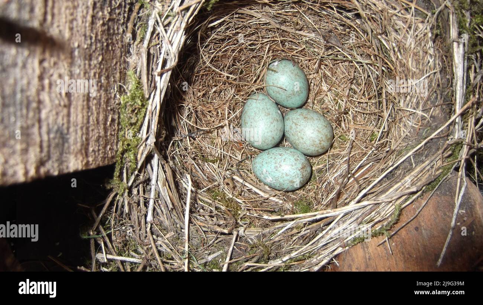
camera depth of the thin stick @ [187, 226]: 14.2 centimeters.
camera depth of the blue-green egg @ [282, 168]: 16.1 centimeters.
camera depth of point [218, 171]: 17.1 centimeters.
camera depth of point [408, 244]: 13.1 centimeters.
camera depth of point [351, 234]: 13.8 centimeters.
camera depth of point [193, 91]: 17.3 centimeters.
